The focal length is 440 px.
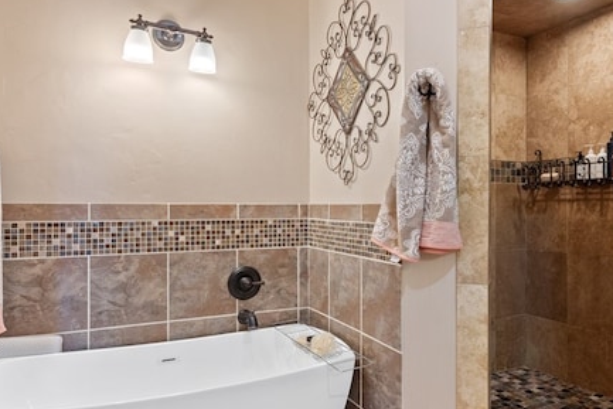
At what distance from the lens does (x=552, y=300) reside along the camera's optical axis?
2992 millimetres

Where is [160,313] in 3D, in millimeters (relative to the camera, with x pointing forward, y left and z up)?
(2377, 752, -575)

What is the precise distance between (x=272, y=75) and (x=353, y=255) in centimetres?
119

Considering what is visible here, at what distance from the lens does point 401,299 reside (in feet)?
5.84

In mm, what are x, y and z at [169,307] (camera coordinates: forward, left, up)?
(2393, 714, -550)

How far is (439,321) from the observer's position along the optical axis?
66.8 inches

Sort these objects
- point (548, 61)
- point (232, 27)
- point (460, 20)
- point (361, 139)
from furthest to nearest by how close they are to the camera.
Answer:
point (548, 61) → point (232, 27) → point (361, 139) → point (460, 20)

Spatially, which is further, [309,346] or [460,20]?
[309,346]

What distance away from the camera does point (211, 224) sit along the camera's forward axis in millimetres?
2472

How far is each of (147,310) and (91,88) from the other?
115 cm

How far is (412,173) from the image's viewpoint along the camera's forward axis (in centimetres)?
165

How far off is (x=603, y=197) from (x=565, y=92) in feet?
2.56

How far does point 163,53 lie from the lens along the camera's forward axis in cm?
242

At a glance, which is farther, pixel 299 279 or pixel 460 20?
pixel 299 279

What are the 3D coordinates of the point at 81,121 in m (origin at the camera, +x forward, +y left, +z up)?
(2.29, 1.09, 0.40)

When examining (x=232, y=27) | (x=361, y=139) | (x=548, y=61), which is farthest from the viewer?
(x=548, y=61)

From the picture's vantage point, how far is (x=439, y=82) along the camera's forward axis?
5.24ft

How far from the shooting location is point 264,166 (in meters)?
2.60

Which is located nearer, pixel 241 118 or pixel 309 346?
pixel 309 346

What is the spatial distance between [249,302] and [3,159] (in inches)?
53.2

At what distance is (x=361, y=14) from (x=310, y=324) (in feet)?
5.63

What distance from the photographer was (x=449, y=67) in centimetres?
169

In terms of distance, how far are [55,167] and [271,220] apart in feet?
3.55
